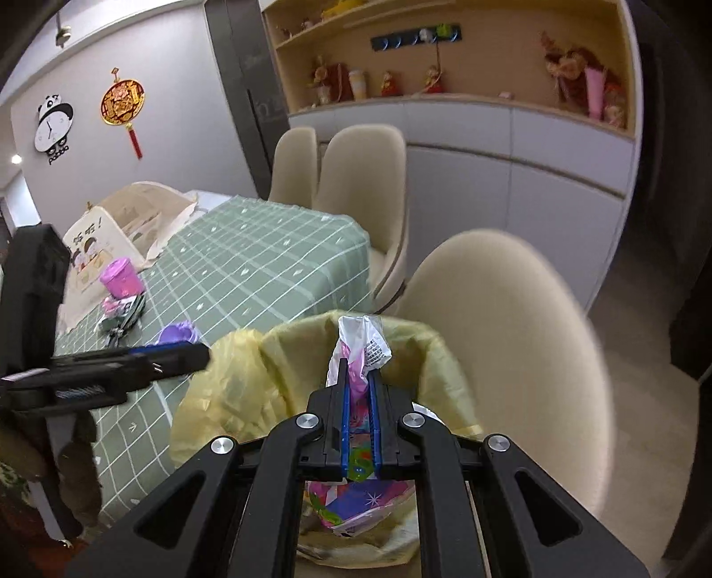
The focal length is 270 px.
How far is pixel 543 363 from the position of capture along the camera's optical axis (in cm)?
14.3

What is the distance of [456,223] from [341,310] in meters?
0.812

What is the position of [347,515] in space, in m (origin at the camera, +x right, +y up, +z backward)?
(-0.003, -0.082, -0.081)

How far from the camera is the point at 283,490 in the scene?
0.048 m

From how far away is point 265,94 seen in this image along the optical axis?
134.0cm

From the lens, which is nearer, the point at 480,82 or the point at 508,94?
the point at 508,94

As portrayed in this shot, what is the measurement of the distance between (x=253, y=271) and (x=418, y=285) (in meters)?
0.275

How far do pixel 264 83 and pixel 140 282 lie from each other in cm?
155.4

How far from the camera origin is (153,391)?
284mm

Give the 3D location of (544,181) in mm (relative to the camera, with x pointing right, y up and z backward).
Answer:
(605, 380, -677)

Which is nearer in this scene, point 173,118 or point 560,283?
point 560,283

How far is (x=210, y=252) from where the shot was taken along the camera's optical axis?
53.6 centimetres

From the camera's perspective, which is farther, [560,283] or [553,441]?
[560,283]

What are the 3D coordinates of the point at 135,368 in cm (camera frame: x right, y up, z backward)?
(-11.6, -3.7, -10.6)

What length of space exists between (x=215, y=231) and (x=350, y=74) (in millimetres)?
1185

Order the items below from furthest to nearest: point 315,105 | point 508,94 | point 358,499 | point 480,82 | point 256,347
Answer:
point 315,105
point 480,82
point 508,94
point 256,347
point 358,499

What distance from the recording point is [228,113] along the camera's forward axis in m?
1.714

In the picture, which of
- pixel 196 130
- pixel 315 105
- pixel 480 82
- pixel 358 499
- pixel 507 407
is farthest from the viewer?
pixel 196 130

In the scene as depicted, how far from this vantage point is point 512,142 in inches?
26.81

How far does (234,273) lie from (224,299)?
2.65 inches

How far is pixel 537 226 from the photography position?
0.788 metres

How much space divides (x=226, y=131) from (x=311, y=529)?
2.495 meters

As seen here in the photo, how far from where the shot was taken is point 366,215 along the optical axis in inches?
35.68
